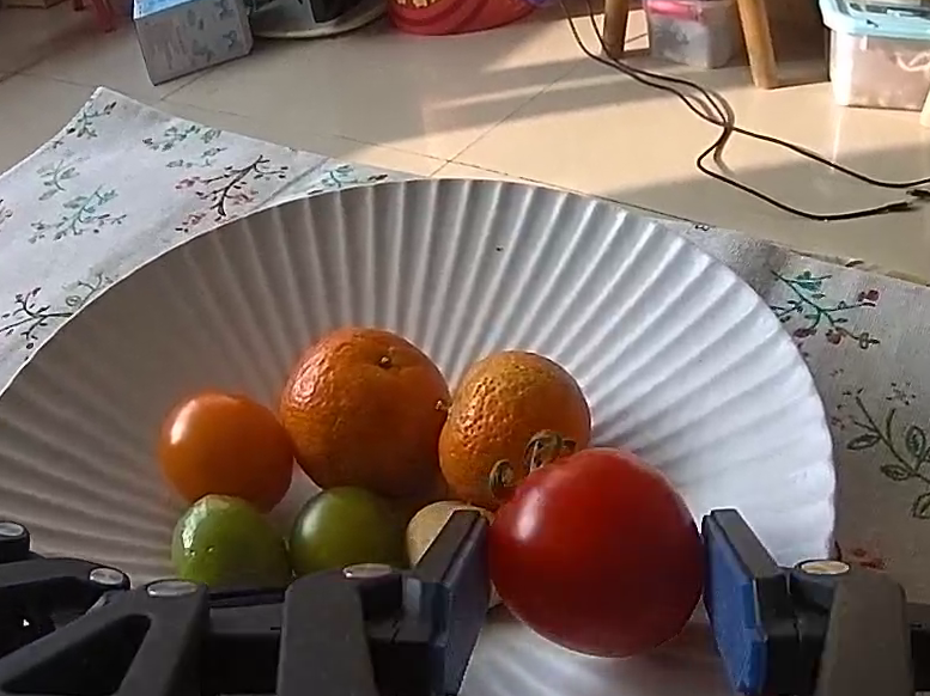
Question: If someone looks at a mirrored copy of this photo, which side, right or left, should they search for the green fruit at x=225, y=544? Return JSON.
Answer: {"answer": "right"}

Question: In the camera image, which one lacks the other on its right side: the green fruit at x=225, y=544 or the red tomato at x=597, y=560? Return JSON.
Answer: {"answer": "the red tomato"}

